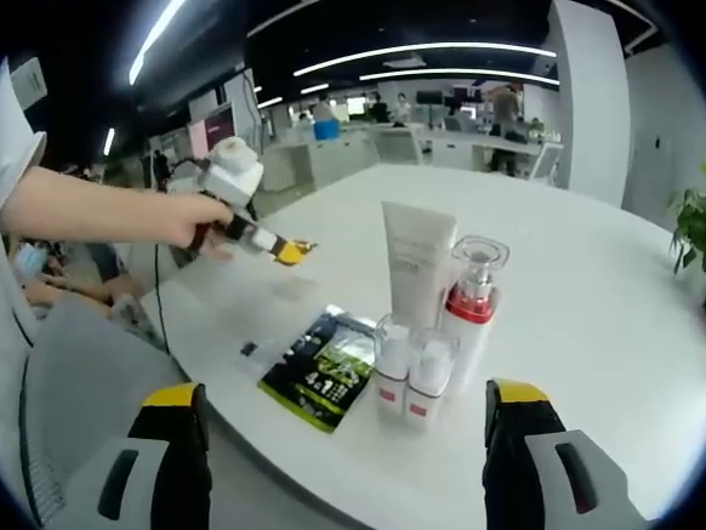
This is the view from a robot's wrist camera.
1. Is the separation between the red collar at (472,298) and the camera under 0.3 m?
Yes
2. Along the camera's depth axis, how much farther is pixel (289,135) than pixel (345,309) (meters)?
About 2.89 m
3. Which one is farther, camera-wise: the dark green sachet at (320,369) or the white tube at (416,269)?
The dark green sachet
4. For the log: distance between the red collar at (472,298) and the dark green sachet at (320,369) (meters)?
About 0.19 m
